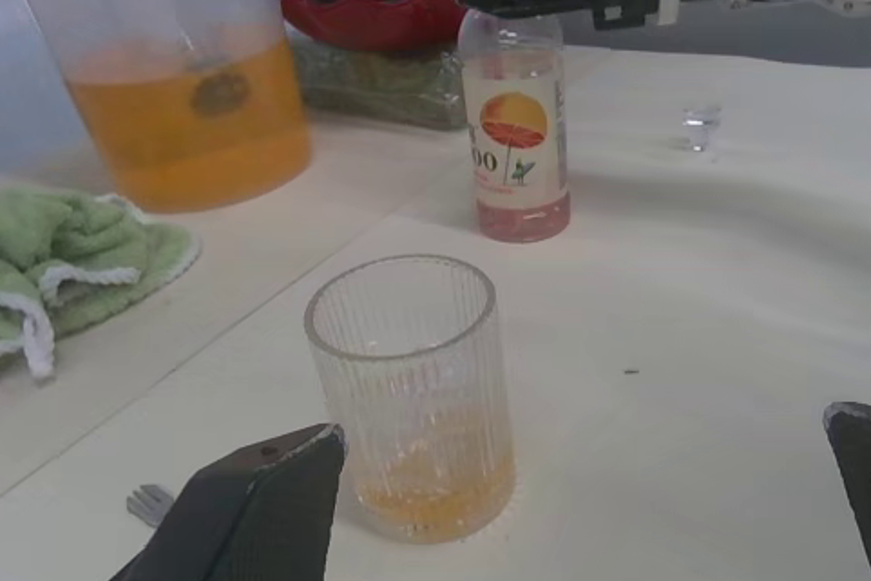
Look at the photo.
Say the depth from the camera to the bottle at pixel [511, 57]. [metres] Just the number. 0.396
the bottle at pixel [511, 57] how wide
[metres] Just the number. 0.056
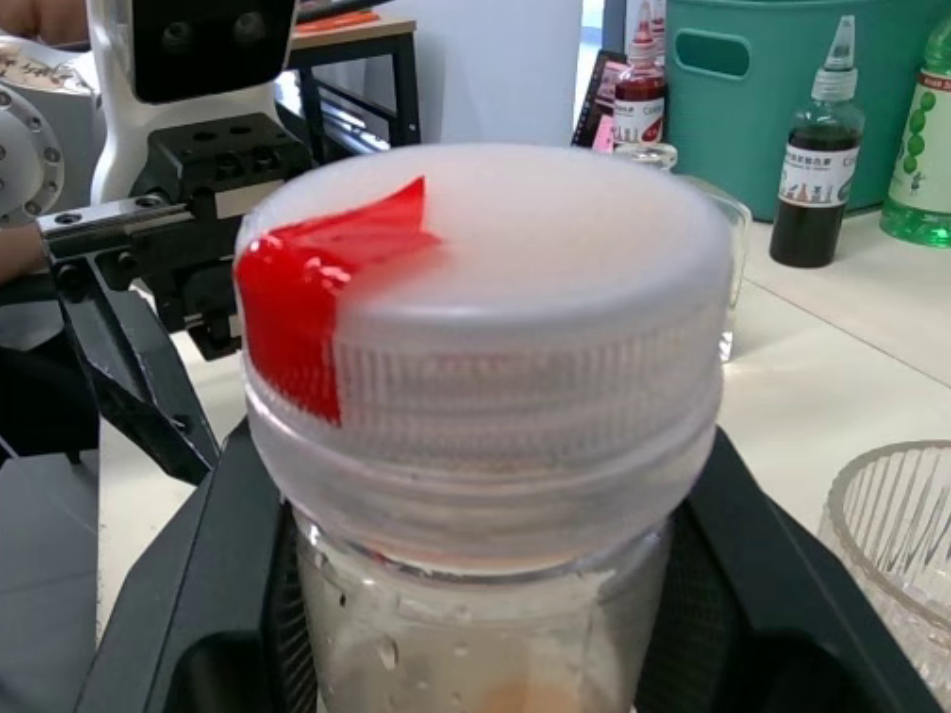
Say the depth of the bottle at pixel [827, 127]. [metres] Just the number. 0.435
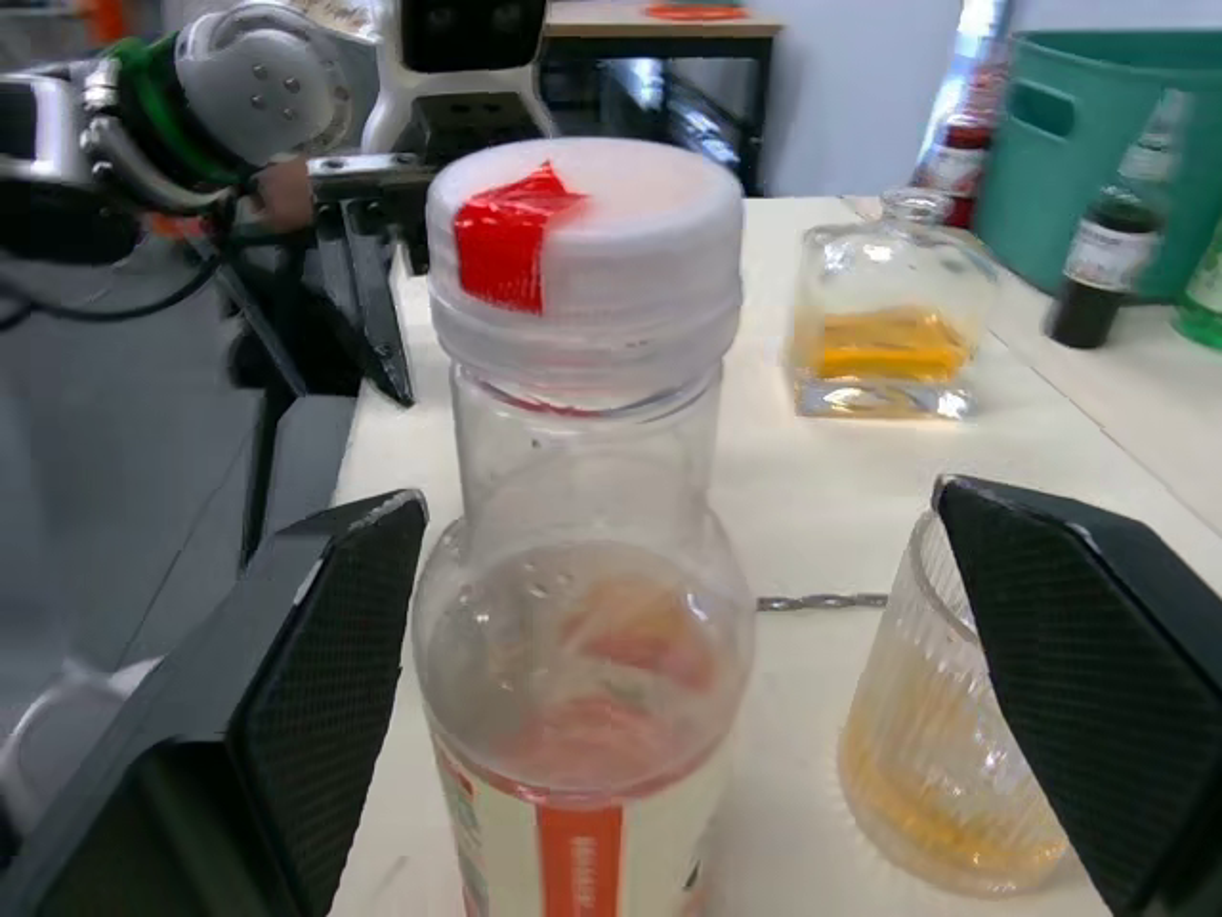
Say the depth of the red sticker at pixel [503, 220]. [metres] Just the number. 0.076
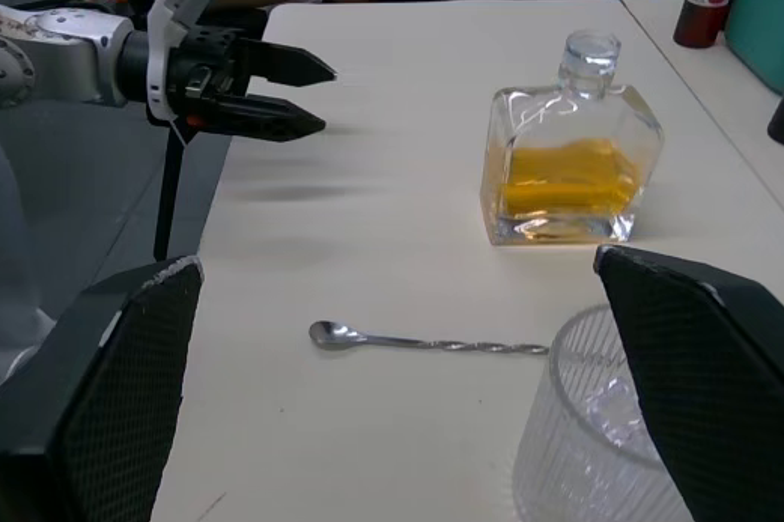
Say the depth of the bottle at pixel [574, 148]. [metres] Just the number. 0.345
